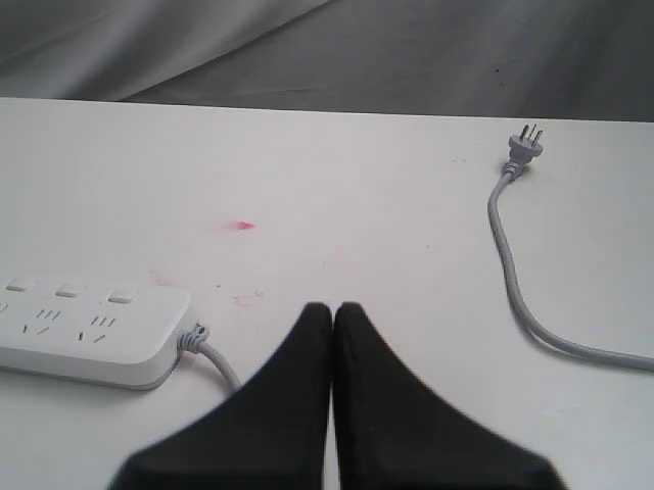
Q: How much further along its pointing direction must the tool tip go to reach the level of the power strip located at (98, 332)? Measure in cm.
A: approximately 17.9 centimeters
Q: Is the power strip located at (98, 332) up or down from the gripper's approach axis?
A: down
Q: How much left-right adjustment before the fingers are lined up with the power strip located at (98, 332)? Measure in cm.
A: left: 14.4 centimeters
